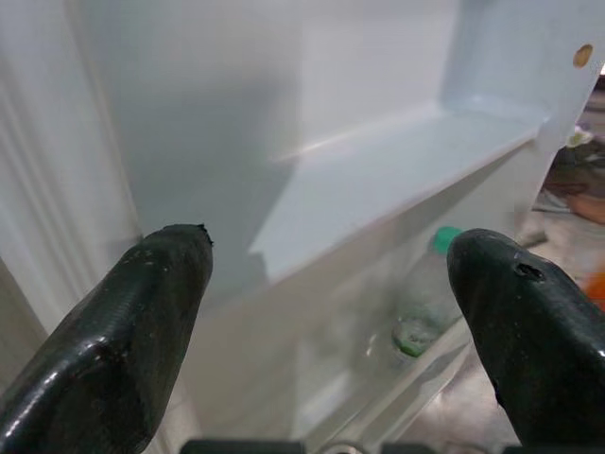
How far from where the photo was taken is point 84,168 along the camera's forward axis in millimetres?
80

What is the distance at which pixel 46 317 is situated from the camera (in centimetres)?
9.7

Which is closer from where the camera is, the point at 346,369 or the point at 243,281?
the point at 243,281

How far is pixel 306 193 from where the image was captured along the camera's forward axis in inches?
8.41

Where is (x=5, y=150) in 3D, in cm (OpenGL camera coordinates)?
(-5.8, 1.5, -7.3)

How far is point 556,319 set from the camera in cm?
6.3

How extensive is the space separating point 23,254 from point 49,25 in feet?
0.160

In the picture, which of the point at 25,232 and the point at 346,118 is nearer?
the point at 25,232

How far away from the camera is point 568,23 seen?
276mm

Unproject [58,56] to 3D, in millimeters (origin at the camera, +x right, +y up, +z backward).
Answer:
(-48, 34, -73)

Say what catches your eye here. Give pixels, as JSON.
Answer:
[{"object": "green cap", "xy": [445, 237]}]

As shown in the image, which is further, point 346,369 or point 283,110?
point 346,369

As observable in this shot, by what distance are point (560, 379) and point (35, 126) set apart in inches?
4.20

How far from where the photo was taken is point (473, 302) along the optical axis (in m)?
0.090

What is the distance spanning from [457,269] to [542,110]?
29.0 cm

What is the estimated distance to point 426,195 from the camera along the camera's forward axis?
0.231 m

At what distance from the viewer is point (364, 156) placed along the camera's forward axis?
0.254 m

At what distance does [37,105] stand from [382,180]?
0.188 m
